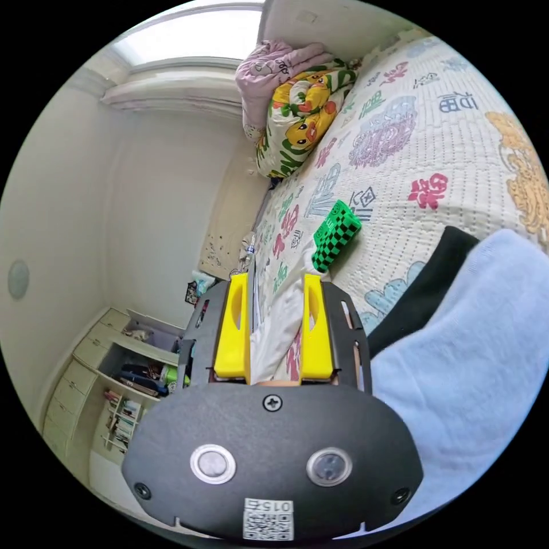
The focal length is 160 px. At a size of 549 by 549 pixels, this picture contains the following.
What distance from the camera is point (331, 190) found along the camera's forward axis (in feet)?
1.16

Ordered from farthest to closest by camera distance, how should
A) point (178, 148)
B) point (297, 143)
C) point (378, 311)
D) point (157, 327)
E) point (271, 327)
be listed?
point (157, 327)
point (178, 148)
point (297, 143)
point (271, 327)
point (378, 311)

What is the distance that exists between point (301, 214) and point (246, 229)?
1.70 metres

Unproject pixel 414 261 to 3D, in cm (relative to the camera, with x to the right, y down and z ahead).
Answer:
(14.1, -1.4, 12.7)

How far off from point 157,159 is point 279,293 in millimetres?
2641

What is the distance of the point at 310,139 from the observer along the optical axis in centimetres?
55.0

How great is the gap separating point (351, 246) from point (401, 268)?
0.334ft

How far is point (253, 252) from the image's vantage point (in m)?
1.57

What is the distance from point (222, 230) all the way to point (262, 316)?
1810 mm

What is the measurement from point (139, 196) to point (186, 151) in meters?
0.94

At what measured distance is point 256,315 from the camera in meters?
0.67

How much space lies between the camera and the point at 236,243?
2149 mm

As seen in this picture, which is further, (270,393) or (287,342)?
(287,342)

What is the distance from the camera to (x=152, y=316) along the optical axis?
7.942ft

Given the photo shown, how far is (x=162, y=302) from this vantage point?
7.767ft

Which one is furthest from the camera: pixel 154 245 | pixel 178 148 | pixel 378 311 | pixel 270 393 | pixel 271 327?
pixel 154 245

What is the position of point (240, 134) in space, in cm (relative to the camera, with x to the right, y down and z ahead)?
(-46.5, -188.5, 168.1)

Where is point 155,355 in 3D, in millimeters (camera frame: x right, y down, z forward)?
(-1900, 1273, 1979)

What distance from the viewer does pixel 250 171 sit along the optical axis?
186.6 centimetres

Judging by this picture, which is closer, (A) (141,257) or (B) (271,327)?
(B) (271,327)

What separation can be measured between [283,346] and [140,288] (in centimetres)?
297.5

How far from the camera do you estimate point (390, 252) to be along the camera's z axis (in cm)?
16.0

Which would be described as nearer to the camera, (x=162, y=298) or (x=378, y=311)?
(x=378, y=311)
